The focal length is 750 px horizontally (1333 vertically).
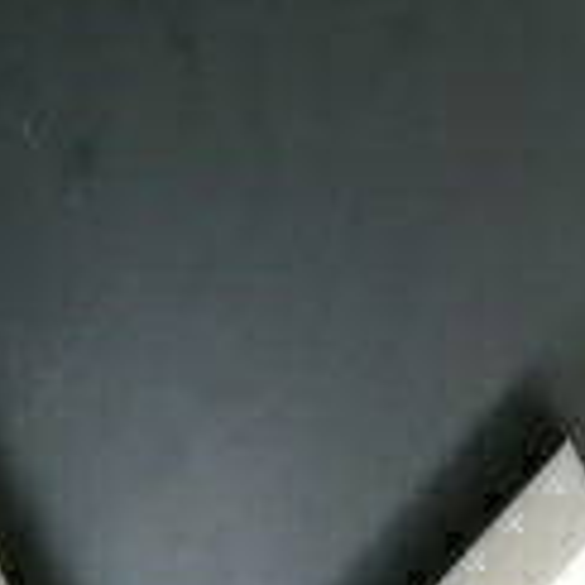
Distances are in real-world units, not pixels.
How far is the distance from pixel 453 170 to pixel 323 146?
0.037 metres

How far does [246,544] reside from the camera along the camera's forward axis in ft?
0.757

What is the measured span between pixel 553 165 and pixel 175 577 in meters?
0.131

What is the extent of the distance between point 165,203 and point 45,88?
3.6cm

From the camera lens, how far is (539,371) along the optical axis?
225 mm

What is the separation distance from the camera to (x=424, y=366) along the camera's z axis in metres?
0.223

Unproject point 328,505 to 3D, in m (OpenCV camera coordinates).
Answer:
(0.011, 0.036, 0.230)

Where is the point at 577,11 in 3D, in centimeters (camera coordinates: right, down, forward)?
(7.8, -4.3, 20.8)

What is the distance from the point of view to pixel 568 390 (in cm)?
22.6

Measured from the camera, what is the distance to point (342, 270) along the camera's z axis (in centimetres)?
21.8

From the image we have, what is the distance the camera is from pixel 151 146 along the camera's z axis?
210 millimetres

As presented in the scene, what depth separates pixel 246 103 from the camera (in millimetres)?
209

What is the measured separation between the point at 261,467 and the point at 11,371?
2.90 inches

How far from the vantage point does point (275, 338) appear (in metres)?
0.220

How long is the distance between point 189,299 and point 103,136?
0.115ft

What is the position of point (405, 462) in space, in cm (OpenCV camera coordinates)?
(3.4, 2.9, 22.8)

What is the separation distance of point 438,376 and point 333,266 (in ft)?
0.122

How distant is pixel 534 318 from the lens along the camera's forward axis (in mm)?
222
